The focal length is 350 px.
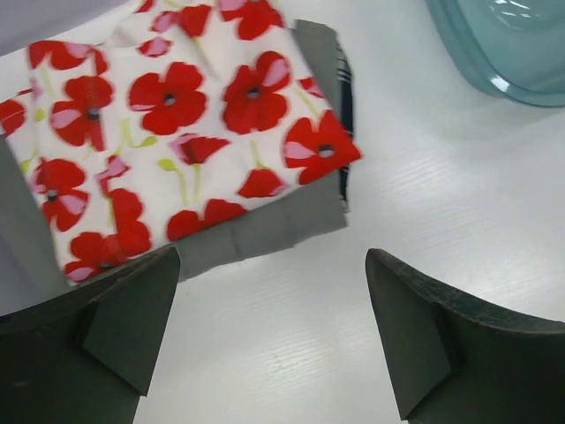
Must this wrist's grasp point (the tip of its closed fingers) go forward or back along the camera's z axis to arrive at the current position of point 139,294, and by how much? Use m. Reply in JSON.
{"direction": "back", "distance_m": 0.039}

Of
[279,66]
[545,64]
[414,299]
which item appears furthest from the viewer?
[545,64]

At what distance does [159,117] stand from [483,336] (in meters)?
0.266

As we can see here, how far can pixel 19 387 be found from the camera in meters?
0.062

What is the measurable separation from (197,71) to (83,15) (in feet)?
0.688

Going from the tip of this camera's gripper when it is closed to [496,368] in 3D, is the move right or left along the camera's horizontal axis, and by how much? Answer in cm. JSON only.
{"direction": "right", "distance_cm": 4.2}

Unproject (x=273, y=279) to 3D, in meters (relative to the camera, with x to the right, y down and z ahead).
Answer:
(-0.012, 0.065, 0.357)

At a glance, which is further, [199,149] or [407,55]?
[407,55]

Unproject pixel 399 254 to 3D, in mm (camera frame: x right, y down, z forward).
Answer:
(116, 38, 351)

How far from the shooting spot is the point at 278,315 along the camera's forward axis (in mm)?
357

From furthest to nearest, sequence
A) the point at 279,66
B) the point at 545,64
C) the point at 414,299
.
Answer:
the point at 545,64 > the point at 279,66 > the point at 414,299

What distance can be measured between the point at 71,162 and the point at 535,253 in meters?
0.430

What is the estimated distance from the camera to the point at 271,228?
10.80 inches

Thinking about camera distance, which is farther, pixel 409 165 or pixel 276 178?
pixel 409 165

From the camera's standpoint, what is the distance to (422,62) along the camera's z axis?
35.1cm

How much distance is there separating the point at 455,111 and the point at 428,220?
4.49 inches

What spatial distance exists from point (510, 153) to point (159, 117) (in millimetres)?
335

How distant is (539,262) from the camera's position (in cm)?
34.3

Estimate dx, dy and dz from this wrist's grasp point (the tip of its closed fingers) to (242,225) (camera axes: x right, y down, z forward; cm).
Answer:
(-2.8, -0.9, 12.5)

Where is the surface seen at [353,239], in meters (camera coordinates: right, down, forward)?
(0.070, 0.023, 0.353)

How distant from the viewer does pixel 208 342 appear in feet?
1.181

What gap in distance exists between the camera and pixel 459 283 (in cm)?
34.7

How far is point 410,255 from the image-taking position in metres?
0.350

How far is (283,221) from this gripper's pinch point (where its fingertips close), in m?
0.125

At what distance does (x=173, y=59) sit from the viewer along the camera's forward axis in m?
0.275

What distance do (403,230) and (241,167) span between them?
0.191m

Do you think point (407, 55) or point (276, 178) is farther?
point (407, 55)
